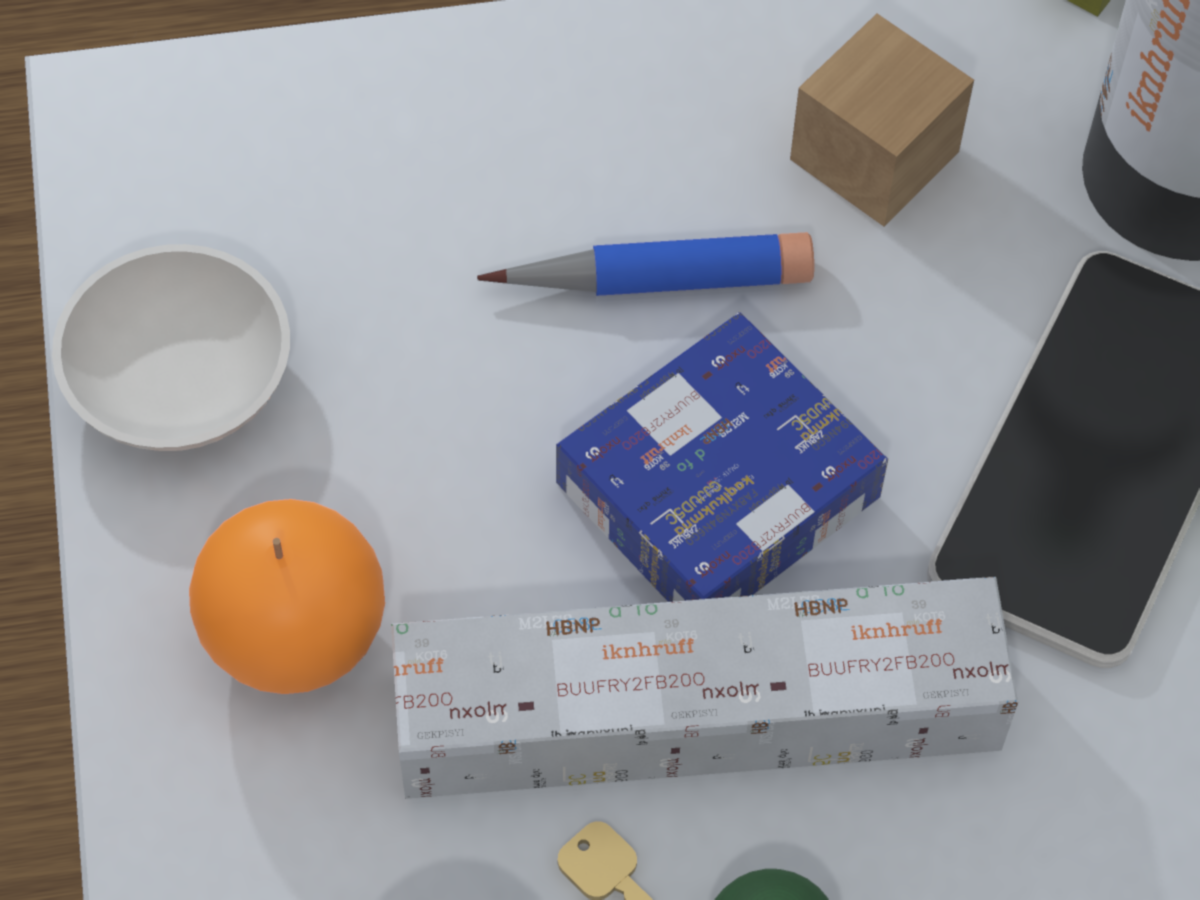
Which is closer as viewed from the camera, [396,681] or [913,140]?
[396,681]

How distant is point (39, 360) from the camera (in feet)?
6.216

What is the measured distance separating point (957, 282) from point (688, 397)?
12.2 centimetres

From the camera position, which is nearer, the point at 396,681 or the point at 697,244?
the point at 396,681

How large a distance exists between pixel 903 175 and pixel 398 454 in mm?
206

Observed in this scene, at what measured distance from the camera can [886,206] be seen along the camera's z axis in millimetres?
1006

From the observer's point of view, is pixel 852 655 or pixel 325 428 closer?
pixel 852 655

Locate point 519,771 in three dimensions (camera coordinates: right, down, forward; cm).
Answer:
(-2.6, 10.3, 89.5)

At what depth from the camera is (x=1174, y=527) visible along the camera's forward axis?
0.949m

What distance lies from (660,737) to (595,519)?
100 millimetres

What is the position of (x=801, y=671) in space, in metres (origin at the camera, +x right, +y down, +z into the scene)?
(0.064, 0.070, 0.887)

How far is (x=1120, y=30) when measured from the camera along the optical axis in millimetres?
958

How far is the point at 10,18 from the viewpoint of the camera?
2.034 meters

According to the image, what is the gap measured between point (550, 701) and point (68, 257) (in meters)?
0.263

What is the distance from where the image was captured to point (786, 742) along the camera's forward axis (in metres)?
0.894

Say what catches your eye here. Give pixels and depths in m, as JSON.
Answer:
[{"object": "box", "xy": [720, 468], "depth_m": 0.935}]

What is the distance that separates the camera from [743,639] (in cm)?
89.2

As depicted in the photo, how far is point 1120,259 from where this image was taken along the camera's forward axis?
3.286 ft
